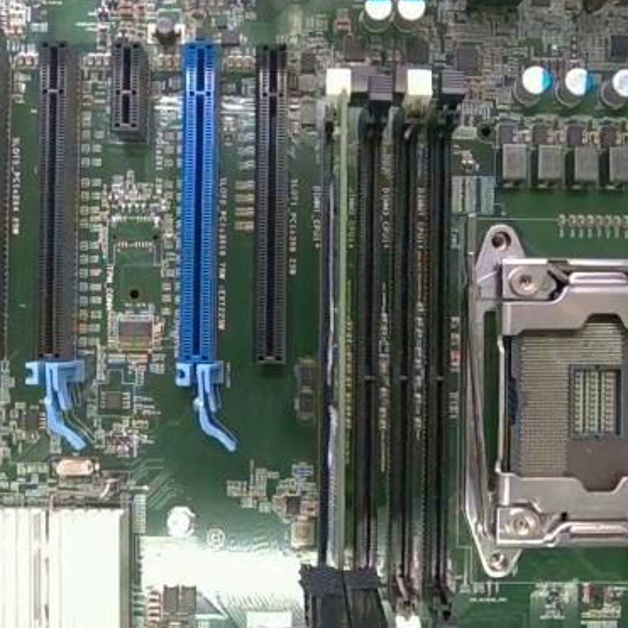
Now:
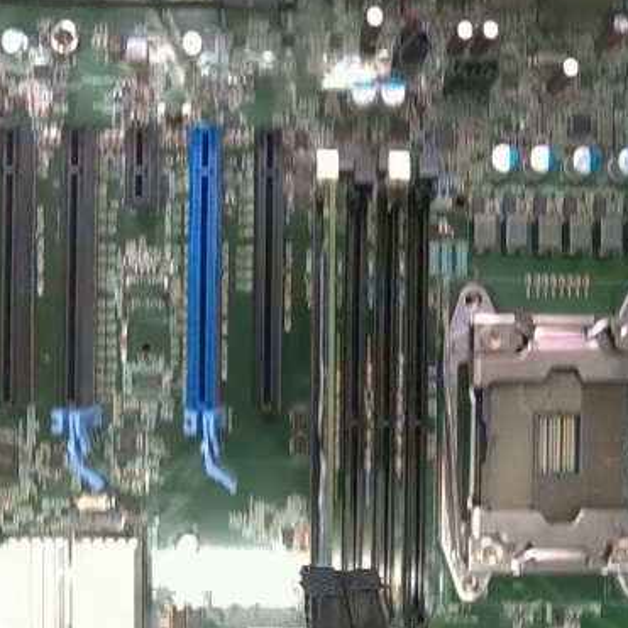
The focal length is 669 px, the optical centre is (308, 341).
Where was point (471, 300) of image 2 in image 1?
[498, 241]
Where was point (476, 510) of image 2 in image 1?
[505, 476]
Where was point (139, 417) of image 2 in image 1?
[126, 371]
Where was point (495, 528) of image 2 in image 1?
[526, 497]
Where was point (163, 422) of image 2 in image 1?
[153, 377]
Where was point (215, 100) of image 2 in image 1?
[212, 18]
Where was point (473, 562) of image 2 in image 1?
[501, 535]
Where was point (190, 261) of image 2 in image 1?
[183, 197]
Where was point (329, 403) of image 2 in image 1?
[339, 356]
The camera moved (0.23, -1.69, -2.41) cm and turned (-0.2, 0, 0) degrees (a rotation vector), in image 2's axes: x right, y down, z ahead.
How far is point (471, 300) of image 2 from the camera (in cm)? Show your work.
In image 1: (498, 241)
Lens distortion: small
With the camera's turn undone = (498, 241) rotated by (0.2, 0, 0) degrees = (498, 239)
Disparity in y = 239 - 300 = -61 px
Pixels from centre = 239 - 341 = -102 px
Depth = (focal length · move down - pixels from centre · move ahead) / disparity = (669 · (-1.69) - (-102) · (-2.41)) / (-61) = (-1130.61 - 245.82) / (-61) = -1376.43 / (-61) = 22.6 cm
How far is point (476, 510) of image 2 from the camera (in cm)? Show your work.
In image 1: (505, 476)
Lens distortion: small
With the camera's turn undone = (505, 476) rotated by (0.2, 0, 0) degrees = (505, 474)
Disparity in y = 474 - 510 = -36 px
Pixels from centre = 474 - 341 = 133 px
Depth = (focal length · move down - pixels from centre · move ahead) / disparity = (669 · (-1.69) - 133 · (-2.41)) / (-36) = (-1130.61 - (-320.53)) / (-36) = -810.08 / (-36) = 22.5 cm
